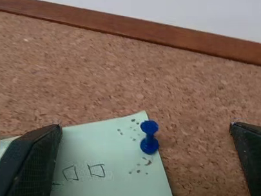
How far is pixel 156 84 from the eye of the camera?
0.127 m

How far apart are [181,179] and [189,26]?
11.0 centimetres

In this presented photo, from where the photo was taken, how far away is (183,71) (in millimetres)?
132

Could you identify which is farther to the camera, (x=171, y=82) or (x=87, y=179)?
(x=171, y=82)

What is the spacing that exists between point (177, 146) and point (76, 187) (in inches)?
1.69

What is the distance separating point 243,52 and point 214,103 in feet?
0.139

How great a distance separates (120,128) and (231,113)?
0.167 ft

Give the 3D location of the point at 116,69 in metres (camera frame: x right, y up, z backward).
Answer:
(-0.007, 0.015, -0.133)

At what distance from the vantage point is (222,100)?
4.74 inches

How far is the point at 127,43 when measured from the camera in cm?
14.7

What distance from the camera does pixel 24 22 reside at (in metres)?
0.160

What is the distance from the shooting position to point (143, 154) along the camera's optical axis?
0.101m

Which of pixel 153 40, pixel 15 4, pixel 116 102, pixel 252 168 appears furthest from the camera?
pixel 15 4

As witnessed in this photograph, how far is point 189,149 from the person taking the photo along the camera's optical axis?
0.103 meters

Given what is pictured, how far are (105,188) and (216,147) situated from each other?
0.048m

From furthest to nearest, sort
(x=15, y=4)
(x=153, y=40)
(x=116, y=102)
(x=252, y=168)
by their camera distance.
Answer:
(x=15, y=4) → (x=153, y=40) → (x=116, y=102) → (x=252, y=168)

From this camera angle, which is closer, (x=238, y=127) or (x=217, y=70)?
(x=238, y=127)

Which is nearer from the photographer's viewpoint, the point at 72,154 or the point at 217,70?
the point at 72,154

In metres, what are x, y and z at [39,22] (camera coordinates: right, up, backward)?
(-0.058, 0.048, -0.160)

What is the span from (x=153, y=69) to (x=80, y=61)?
0.128ft

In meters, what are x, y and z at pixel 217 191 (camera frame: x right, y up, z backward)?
(0.032, -0.034, -0.092)

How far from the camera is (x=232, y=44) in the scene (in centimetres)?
14.5

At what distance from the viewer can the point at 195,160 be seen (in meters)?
0.100
